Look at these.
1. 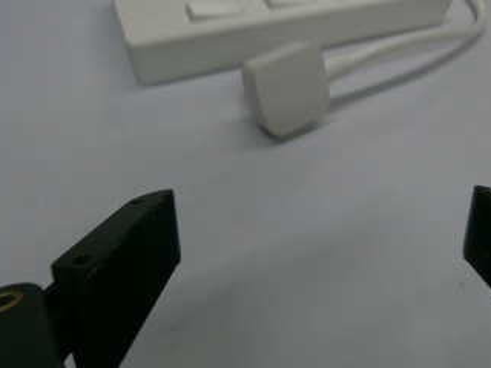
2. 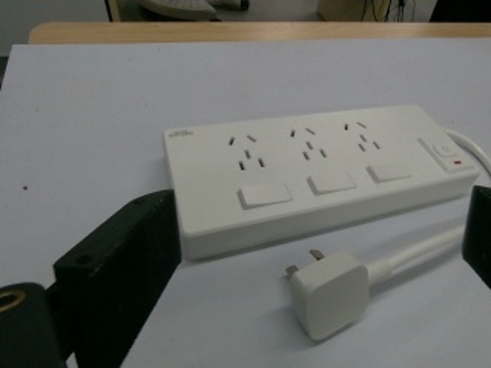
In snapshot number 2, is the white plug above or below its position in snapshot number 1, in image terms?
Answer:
below
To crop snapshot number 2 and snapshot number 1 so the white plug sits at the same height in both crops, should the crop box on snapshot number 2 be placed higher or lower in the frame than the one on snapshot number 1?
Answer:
lower
